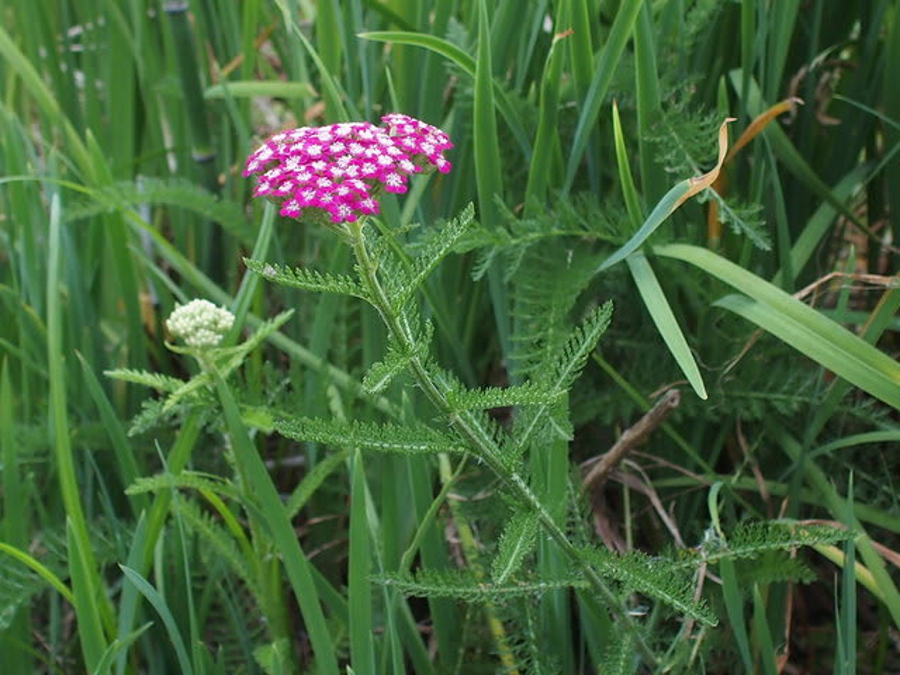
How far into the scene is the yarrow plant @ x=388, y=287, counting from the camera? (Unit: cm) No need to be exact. 51 centimeters
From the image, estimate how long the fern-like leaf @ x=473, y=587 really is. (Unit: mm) 67 millimeters
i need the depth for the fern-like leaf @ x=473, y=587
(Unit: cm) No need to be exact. 55 centimeters
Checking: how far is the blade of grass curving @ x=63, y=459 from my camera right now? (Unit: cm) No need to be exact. 59 centimeters
